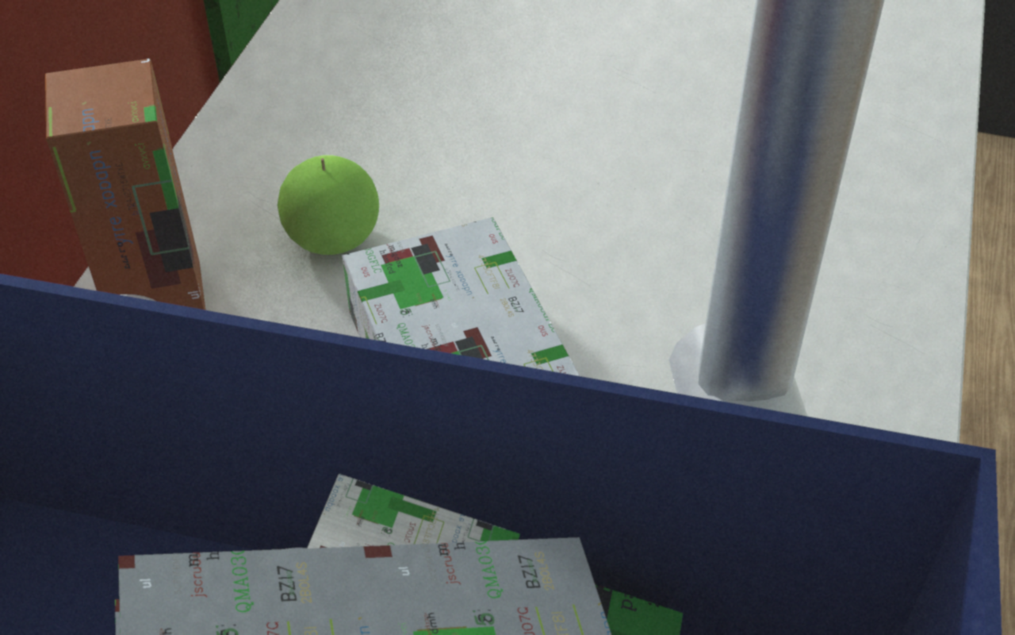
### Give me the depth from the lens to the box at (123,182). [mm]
Estimated at 847 millimetres.

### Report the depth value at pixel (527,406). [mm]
It's roughly 655 millimetres from the lens.

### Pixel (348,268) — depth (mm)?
Approximately 917 millimetres.

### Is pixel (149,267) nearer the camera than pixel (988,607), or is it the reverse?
Pixel (988,607).

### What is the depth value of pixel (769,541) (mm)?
Around 691 millimetres.

